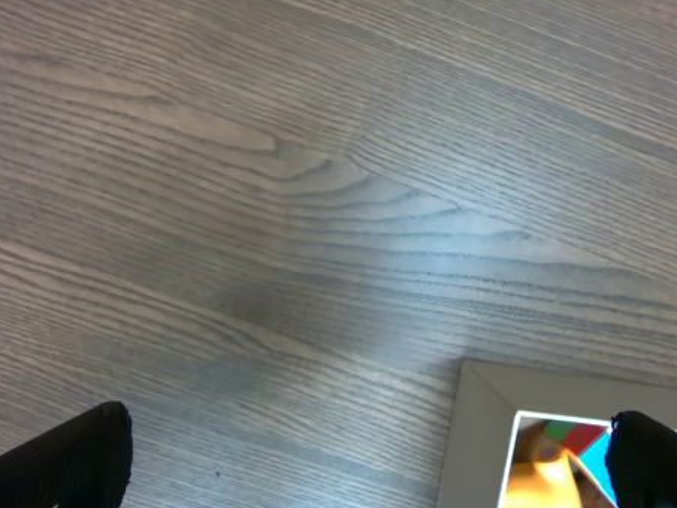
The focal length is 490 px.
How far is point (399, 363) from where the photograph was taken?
0.335 meters

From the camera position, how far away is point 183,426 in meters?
0.335

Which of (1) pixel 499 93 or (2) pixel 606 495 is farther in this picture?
(1) pixel 499 93

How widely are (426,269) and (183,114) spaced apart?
19.2cm

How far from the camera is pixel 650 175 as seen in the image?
330 millimetres

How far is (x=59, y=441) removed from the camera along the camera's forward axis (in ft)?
0.256

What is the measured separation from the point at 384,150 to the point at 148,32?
0.172m

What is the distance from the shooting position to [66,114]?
12.84 inches

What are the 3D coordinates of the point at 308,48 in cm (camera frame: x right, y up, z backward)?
(-1.9, 13.7, -32.5)

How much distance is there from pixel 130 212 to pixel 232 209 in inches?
2.60

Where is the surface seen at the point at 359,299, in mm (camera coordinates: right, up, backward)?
(15, -31, -333)

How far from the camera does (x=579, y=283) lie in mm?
333

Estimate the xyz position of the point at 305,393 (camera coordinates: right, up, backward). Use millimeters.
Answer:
(-22, -96, -335)

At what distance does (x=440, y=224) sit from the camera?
1.086ft

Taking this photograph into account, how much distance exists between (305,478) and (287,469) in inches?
0.55

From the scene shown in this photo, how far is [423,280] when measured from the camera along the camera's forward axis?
332 millimetres

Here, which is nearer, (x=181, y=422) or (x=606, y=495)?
(x=606, y=495)

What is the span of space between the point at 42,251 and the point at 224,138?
0.140 meters

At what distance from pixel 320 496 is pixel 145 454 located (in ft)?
0.401

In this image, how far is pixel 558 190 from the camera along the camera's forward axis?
1.084 feet

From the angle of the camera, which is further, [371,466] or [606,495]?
[371,466]
